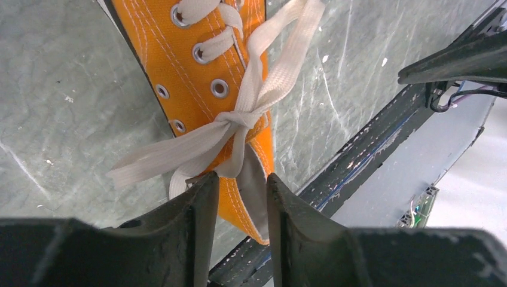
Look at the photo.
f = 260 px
If the picture loses rows of pixels from its bottom, does the orange shoe outlast the knot? yes
If a banner gradually covered the image from the bottom up, which of the orange shoe or the knot would be hidden first? the knot
